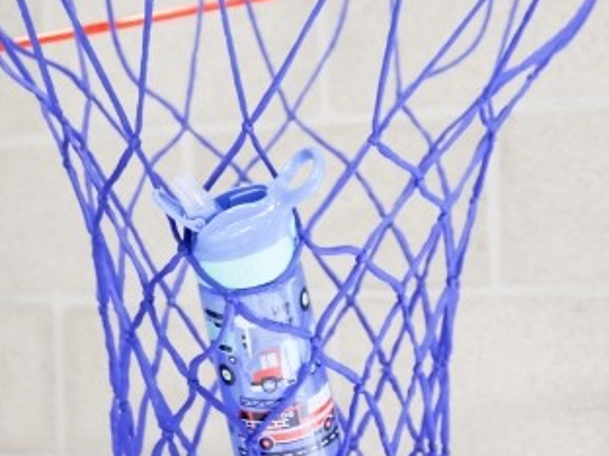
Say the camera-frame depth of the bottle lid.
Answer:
1.002 m
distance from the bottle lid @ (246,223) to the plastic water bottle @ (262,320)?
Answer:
0.052 m
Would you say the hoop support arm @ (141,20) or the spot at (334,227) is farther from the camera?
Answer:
the spot at (334,227)
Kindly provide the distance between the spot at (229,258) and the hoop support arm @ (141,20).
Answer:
0.210 m
